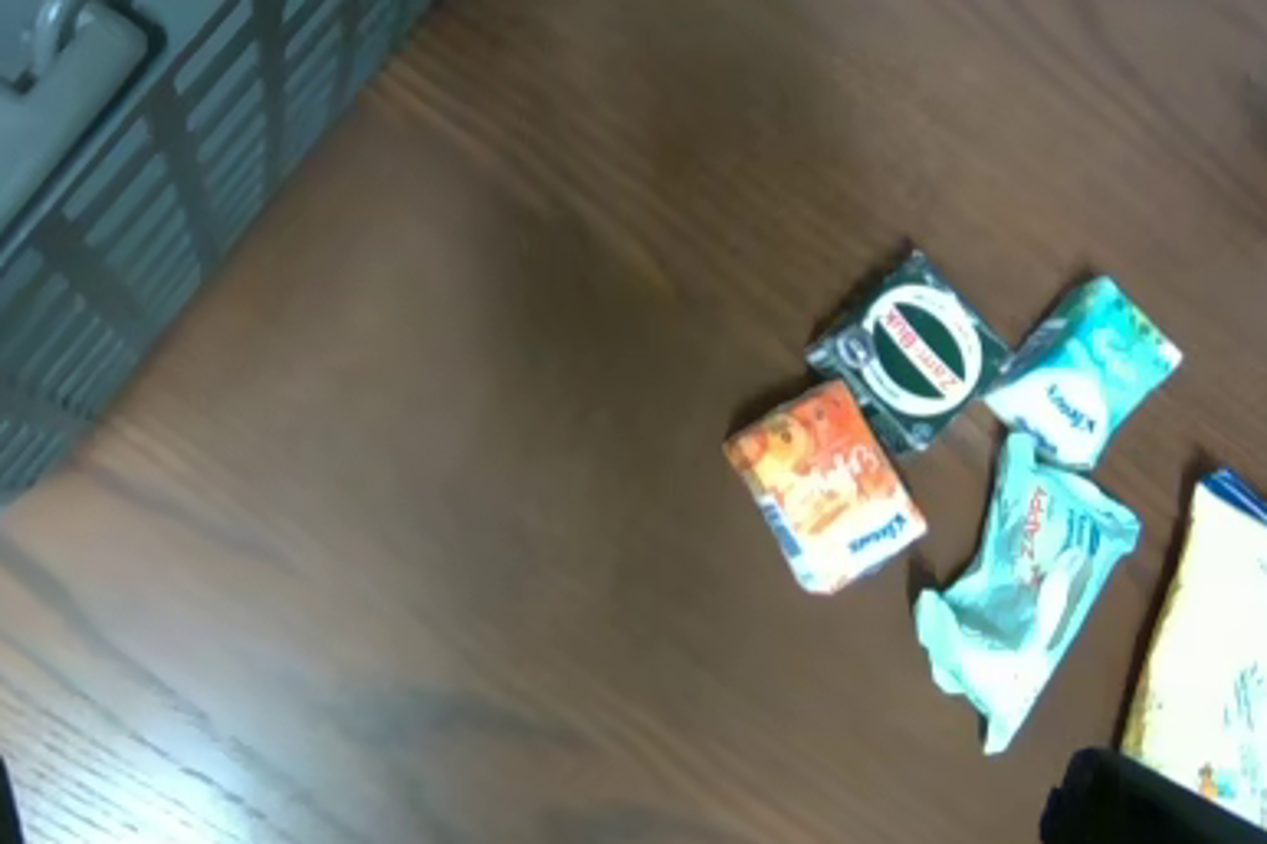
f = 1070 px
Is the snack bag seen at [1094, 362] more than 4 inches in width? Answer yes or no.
No

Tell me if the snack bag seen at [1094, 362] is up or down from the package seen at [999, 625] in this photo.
Up

